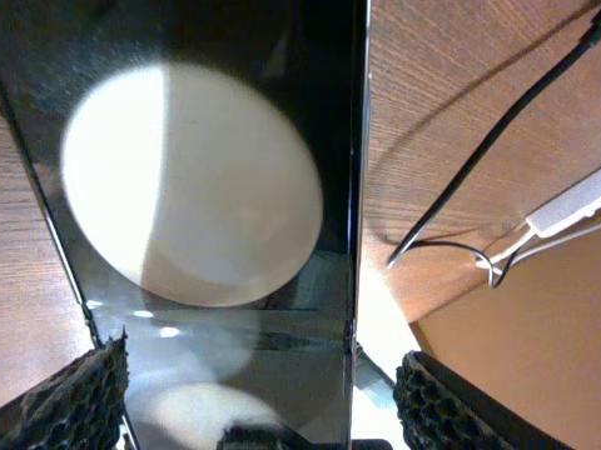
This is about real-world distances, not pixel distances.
How far off is the point at (x=534, y=145) from the point at (x=56, y=365)? Answer in a sentence. -> My estimate is 34.3 cm.
How far away does the point at (x=66, y=133) sit from the point where this was shot? Tell me briefly. -> Somewhere near 7.3 cm.
Camera distance of the point at (x=520, y=346)? Answer in a sentence. -> It's about 87.2 cm away.
